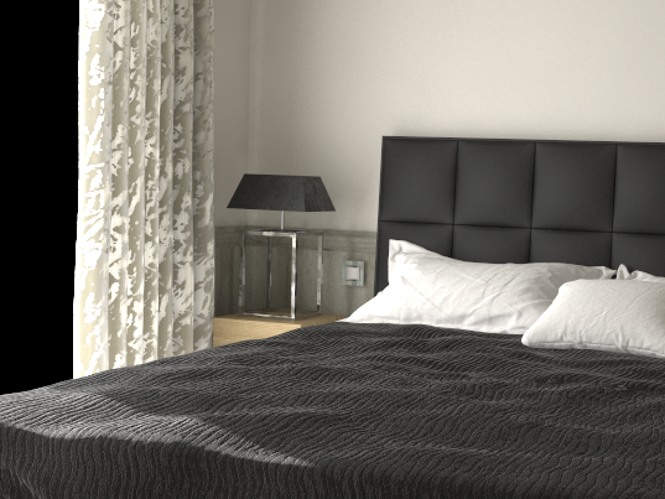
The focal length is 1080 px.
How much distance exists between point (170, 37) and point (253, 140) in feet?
3.10

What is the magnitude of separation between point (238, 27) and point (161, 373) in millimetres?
2806

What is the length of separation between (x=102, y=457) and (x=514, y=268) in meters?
2.46

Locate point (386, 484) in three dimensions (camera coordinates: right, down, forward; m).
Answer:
(0.12, 0.51, 2.37)

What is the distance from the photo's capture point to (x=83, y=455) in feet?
8.97

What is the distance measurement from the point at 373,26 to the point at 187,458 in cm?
339

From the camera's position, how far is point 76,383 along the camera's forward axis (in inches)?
133

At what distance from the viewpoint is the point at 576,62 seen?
5.04m

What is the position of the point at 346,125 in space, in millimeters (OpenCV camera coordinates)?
(75, -634, 5648)

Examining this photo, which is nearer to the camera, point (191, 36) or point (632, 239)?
point (632, 239)

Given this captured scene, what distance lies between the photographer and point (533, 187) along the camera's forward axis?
16.6 ft

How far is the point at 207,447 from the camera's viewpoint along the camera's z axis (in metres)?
2.61

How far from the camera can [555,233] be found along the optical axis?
500cm

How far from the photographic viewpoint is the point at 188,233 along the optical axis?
5.26 metres

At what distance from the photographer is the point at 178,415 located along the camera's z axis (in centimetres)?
297

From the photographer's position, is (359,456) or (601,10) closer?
(359,456)

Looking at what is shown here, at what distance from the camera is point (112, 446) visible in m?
2.70

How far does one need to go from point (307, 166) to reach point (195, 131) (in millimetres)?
677

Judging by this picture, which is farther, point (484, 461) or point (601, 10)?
point (601, 10)

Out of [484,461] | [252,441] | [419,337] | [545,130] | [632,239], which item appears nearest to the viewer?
[484,461]

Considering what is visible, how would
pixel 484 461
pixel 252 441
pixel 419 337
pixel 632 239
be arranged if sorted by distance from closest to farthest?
pixel 484 461 → pixel 252 441 → pixel 419 337 → pixel 632 239

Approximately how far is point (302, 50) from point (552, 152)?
1.50 meters

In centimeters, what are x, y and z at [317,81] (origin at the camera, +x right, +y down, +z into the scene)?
(-7, -87, 572)
